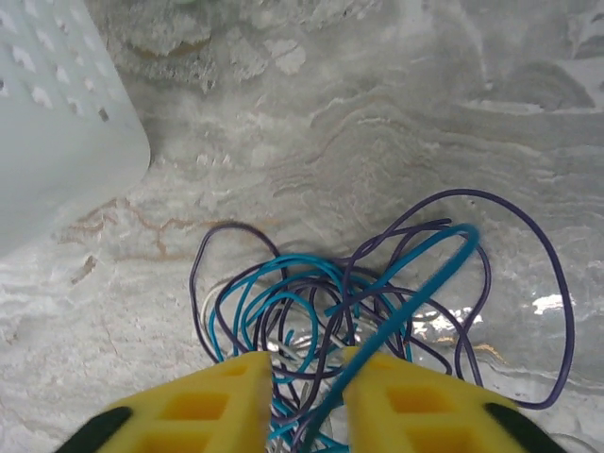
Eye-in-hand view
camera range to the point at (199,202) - 16.0 cm
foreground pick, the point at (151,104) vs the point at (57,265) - The point at (151,104)
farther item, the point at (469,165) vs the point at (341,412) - The point at (341,412)
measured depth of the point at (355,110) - 13.3 cm
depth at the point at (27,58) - 9.3 cm
